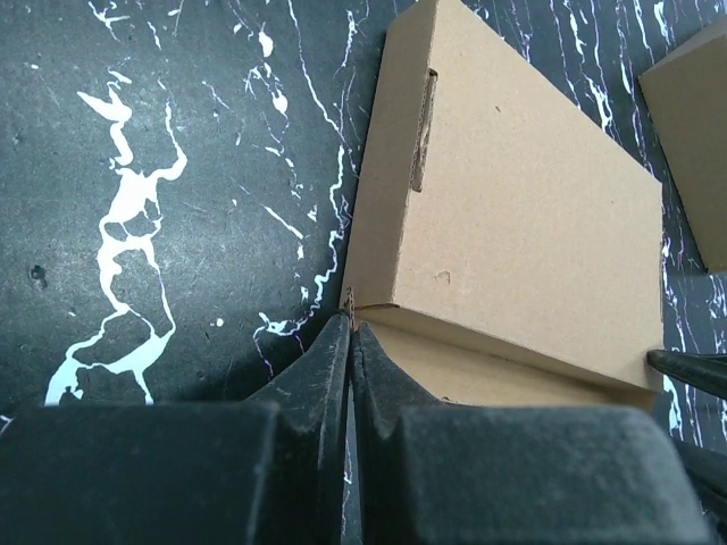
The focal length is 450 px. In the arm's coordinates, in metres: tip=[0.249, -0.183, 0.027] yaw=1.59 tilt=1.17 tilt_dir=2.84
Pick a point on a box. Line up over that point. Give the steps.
Box: pixel (683, 87)
Going straight down, the gripper lands at: (326, 333)
Error right in the picture ≈ 0.301 m
Error up in the picture ≈ 0.200 m
Picture right, in the arm's axes = (cos(yaw), sin(yaw)) = (cos(1.59), sin(1.59)) = (-0.019, 1.000)
Picture up, in the arm's axes = (-sin(yaw), cos(yaw)) = (-1.000, -0.019)
Move = error right × picture right + error up × picture up = 0.301 × (-0.019, 1.000) + 0.200 × (-1.000, -0.019) = (-0.206, 0.297) m
Goal = tip + move = (0.249, -0.183) + (-0.206, 0.297) = (0.043, 0.114) m
Length of the move = √((-0.206)² + 0.297²) = 0.361 m
Lined up to begin with (within 0.02 m)? 0.361 ≥ 0.02, so no
